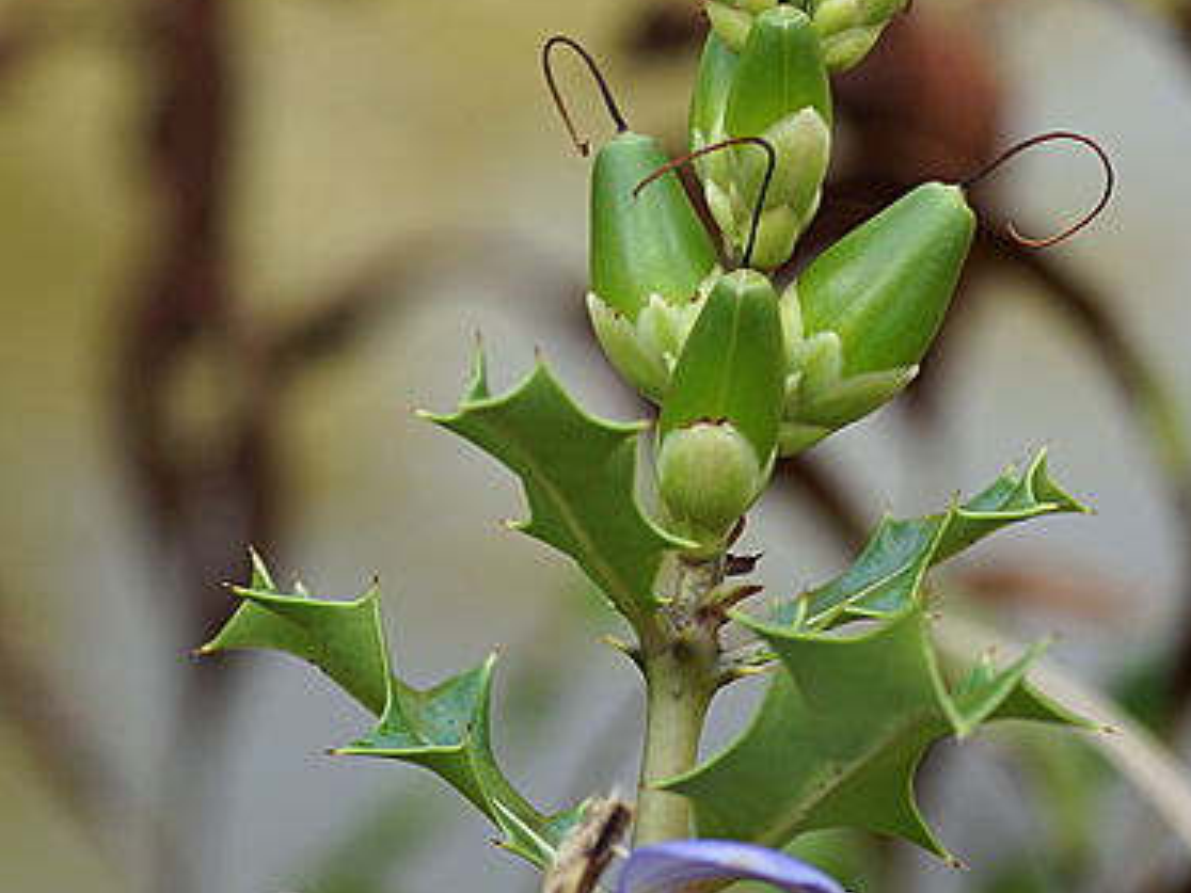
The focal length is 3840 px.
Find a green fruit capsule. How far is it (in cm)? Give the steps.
Position in the image: (721, 411)
Edge pixels: (696, 548), (750, 270)
Span in the image = √((750 − 696)² + (548 − 270)²) = 283 px
Physical span ≈ 2.7 cm
Distance = focal length × physical span ÷ span in the image = 3840 × 2.7 ÷ 283 = 36.6 cm
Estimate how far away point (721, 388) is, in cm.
36.3
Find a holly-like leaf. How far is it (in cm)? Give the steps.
Position in the image: (846, 734)
Edge pixels: (696, 808), (1026, 657)
Span in the image = √((1026 − 696)² + (808 − 657)²) = 363 px
Physical span ≈ 3.4 cm
Distance = focal length × physical span ÷ span in the image = 3840 × 3.4 ÷ 363 = 36.0 cm
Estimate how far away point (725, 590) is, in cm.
37.6
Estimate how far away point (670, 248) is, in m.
0.38
